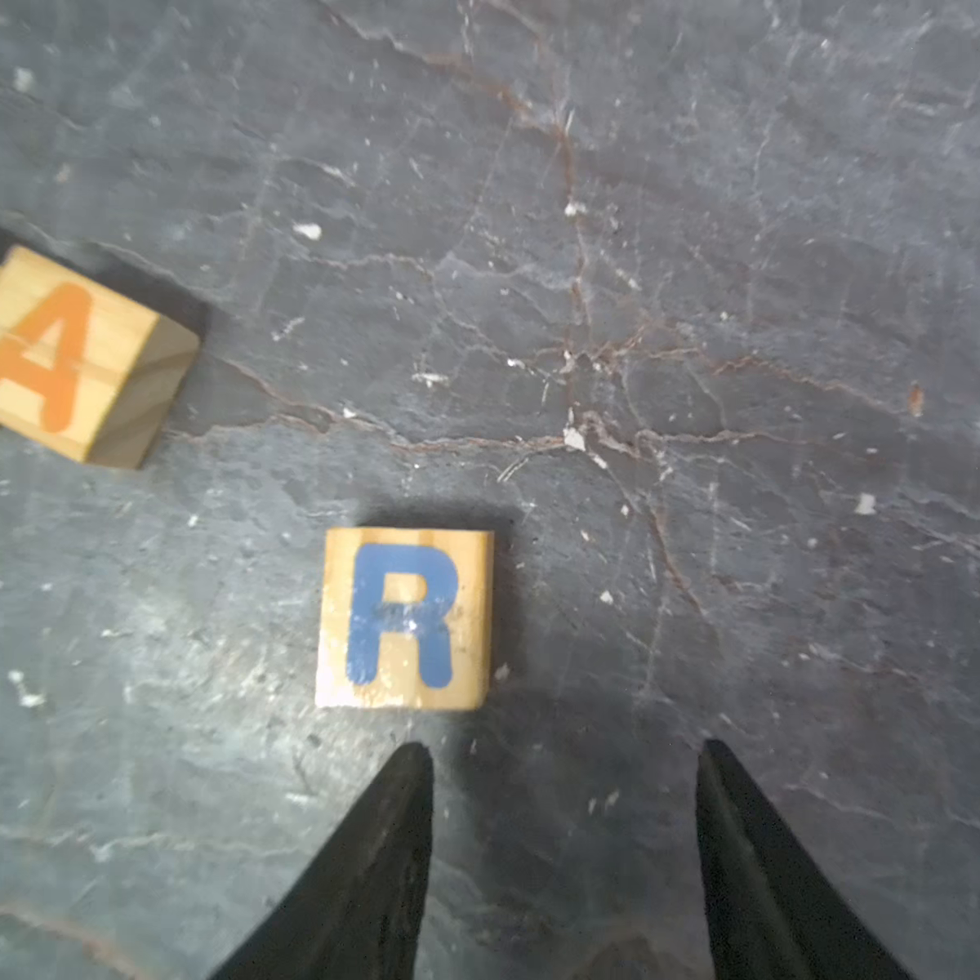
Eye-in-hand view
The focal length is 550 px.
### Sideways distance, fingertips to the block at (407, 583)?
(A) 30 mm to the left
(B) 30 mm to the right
(A)

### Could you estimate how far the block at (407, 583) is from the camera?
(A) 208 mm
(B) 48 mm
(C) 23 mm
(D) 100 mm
(D)

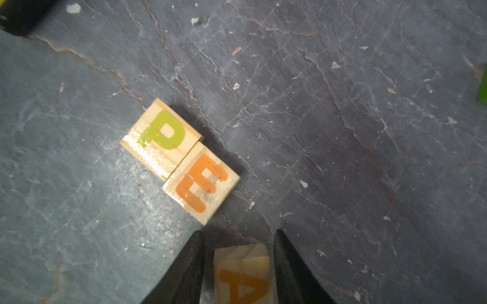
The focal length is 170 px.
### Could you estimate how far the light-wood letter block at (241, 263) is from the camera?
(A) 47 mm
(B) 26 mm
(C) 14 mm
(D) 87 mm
(D)

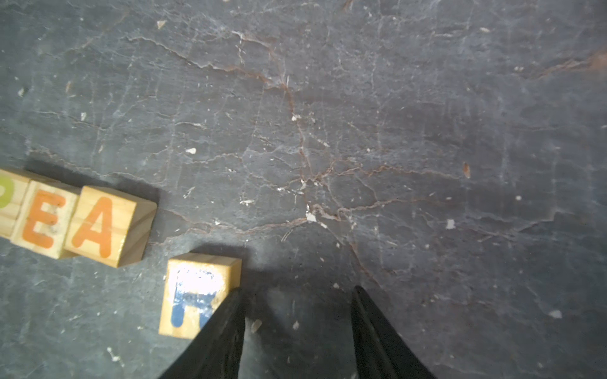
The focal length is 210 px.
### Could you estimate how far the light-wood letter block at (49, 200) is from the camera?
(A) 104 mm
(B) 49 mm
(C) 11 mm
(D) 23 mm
(A)

